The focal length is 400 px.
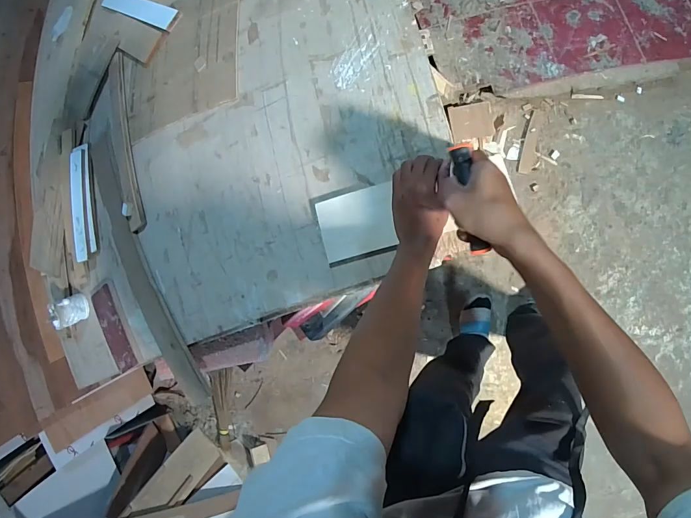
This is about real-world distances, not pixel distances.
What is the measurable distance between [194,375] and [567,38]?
1365mm

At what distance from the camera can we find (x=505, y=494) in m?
0.405

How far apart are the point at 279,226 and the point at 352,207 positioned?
0.468 ft

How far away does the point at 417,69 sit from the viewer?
1.934 feet

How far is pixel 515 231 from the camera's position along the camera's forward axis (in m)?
0.336

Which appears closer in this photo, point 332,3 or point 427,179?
point 427,179

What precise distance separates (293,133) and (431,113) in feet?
0.759

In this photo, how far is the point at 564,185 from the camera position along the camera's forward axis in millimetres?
1150

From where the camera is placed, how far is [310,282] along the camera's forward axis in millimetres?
680

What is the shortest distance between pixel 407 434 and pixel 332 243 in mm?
310

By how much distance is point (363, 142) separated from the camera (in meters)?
0.628

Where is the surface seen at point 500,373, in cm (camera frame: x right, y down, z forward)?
(52.7, 39.9, 127.0)

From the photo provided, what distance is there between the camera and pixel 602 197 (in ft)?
3.636

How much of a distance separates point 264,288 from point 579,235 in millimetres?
1023

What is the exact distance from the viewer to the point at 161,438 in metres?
1.693

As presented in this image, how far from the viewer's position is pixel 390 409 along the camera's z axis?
1.060 feet

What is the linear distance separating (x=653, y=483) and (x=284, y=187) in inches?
25.58

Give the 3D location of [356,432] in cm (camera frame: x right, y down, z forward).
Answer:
(0.3, 12.4, 27.3)

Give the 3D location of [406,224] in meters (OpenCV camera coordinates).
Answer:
(0.085, -0.048, 0.559)
